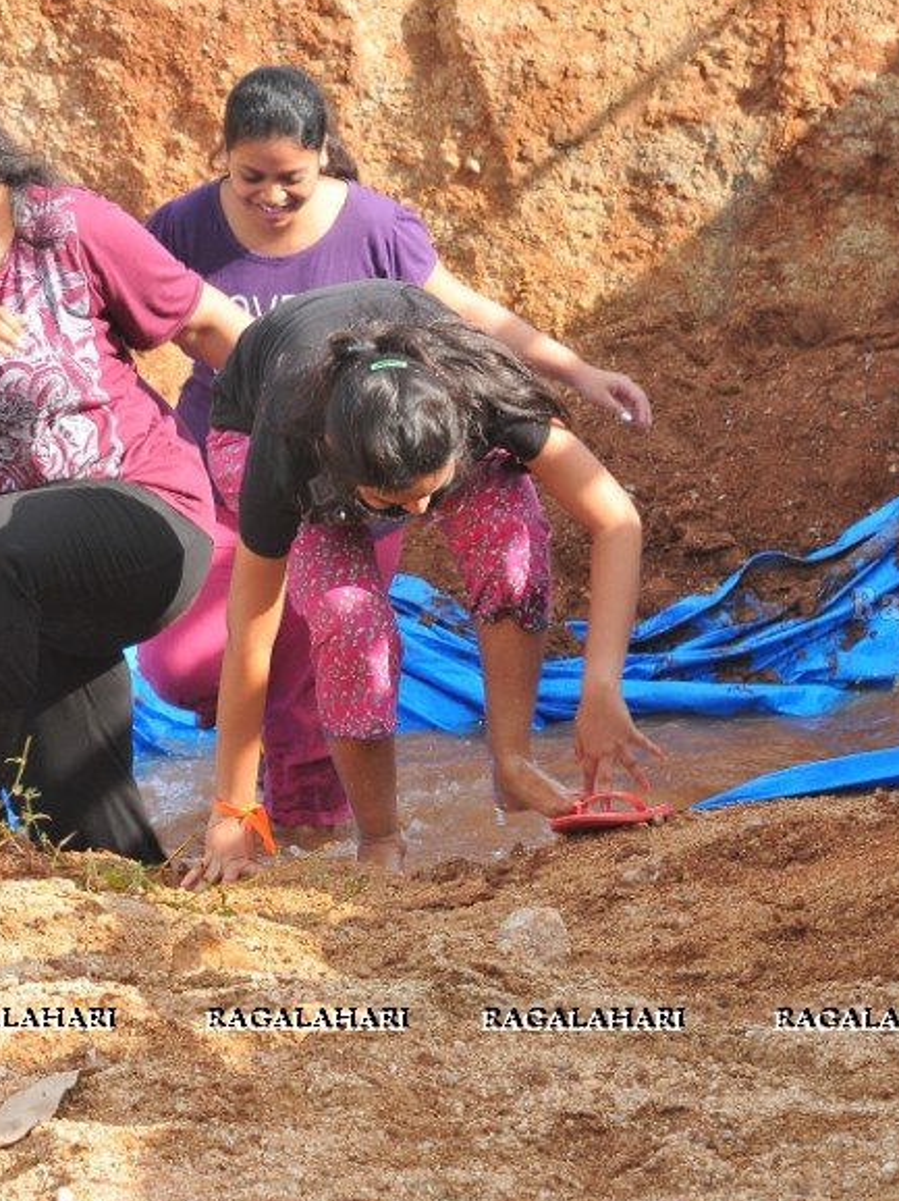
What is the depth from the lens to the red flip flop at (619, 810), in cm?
774.6
